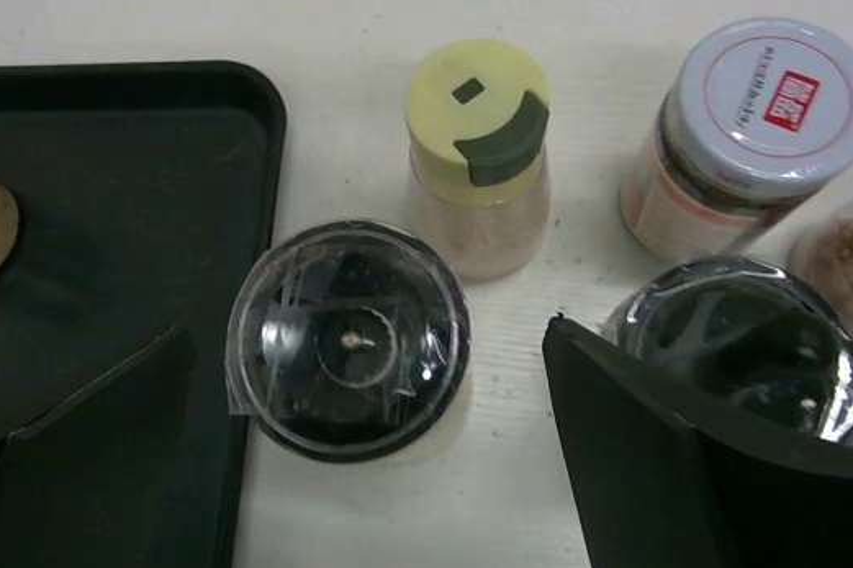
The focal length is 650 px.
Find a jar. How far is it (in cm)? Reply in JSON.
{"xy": [768, 113], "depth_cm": 20.3}
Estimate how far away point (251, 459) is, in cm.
28.5
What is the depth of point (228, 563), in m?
0.264
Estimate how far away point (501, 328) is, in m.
0.289
